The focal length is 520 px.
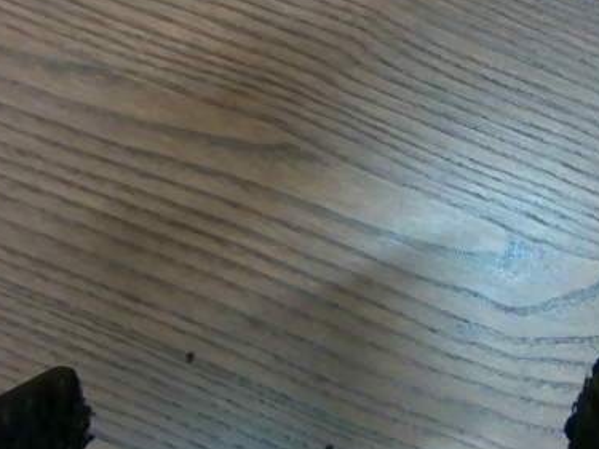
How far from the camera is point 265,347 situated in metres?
0.184

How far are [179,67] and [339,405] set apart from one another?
13.1cm

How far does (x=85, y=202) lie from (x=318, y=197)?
0.268 ft

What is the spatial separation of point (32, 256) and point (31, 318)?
22 mm

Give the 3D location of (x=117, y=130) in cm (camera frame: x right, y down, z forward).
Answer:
(-6.3, -3.3, 18.6)

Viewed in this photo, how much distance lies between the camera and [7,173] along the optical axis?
0.189 metres

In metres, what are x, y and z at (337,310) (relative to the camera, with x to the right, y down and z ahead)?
(0.014, 0.030, 0.182)

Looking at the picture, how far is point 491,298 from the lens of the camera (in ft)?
0.584

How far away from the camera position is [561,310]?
176mm

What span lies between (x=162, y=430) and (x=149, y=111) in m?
0.112

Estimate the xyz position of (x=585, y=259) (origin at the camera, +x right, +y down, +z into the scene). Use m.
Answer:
(0.101, 0.012, 0.175)

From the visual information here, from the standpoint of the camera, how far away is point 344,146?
0.593ft

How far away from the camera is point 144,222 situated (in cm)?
18.6

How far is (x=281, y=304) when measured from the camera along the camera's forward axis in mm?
183

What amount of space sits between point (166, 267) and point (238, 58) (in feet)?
0.254

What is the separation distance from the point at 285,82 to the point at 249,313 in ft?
0.269

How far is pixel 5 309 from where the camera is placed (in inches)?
7.51

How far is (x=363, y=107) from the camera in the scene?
18.0 centimetres
